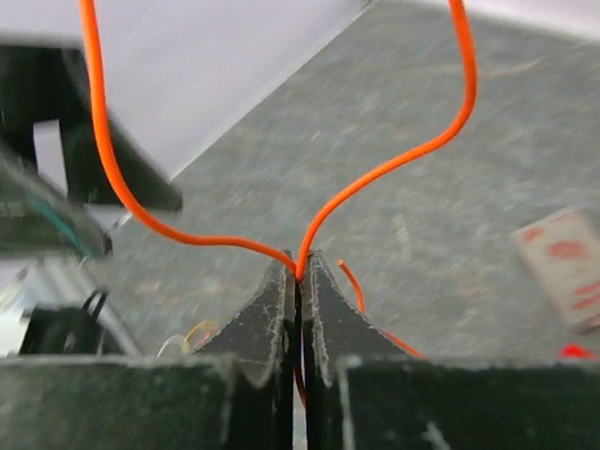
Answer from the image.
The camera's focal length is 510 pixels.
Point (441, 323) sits 513 mm from the camera.
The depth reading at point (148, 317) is 653 mm.
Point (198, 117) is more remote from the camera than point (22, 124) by 589 mm.
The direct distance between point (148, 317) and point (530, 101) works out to 565 mm.
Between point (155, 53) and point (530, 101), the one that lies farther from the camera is point (155, 53).
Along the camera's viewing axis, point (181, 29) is 770 mm out.
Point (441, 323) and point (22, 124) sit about 410 mm from each other.
